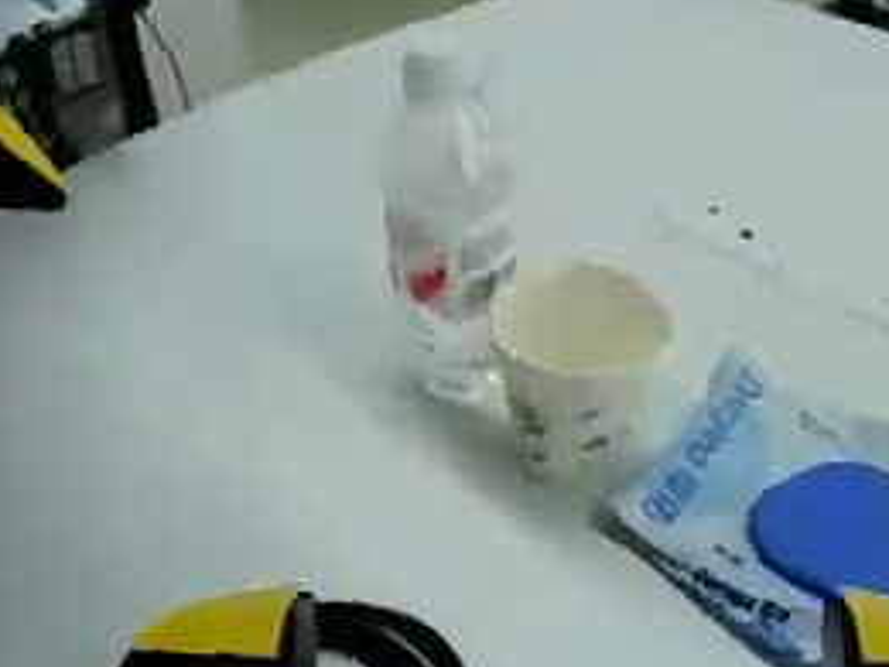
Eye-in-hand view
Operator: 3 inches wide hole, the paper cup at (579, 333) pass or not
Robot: yes
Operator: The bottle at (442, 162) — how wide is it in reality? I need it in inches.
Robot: roughly 2.0 inches
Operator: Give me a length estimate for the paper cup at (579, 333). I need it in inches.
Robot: roughly 3.5 inches
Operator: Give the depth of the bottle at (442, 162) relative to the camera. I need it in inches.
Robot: roughly 10.8 inches
